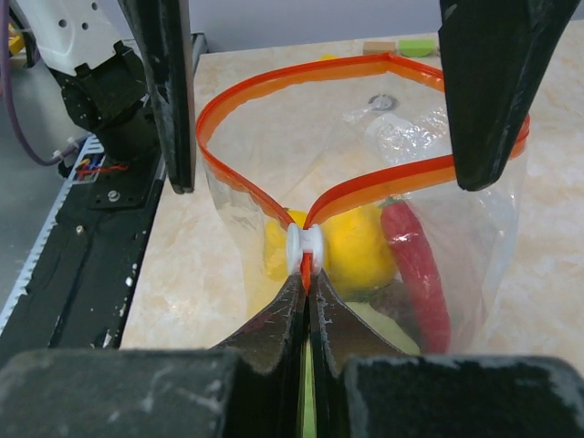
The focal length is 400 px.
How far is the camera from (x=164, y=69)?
0.263ft

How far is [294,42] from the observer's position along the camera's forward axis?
0.731 metres

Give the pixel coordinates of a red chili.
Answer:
(416, 265)

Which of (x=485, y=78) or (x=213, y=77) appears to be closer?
(x=485, y=78)

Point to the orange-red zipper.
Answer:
(243, 178)

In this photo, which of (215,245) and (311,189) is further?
(311,189)

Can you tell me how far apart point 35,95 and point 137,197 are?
1.113ft

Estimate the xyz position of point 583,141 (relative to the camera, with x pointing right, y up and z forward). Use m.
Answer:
(0.358, 0.095, 0.457)

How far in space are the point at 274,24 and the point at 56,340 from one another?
23.51 inches

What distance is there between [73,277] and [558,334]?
18.74 inches

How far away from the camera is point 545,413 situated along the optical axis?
3.0cm

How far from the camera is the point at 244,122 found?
56.0 cm

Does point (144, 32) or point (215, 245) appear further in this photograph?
point (215, 245)

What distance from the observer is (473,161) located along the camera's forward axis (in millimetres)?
107

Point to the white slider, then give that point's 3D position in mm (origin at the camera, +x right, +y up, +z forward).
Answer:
(306, 248), at (5, -9, 125)

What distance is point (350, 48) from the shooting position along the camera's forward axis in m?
0.646

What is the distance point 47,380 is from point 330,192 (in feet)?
0.392

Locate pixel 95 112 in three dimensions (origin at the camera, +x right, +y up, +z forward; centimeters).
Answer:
(-21.2, 11.5, 44.0)

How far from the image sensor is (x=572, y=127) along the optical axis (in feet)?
1.558

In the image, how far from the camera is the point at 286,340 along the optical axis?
82 millimetres
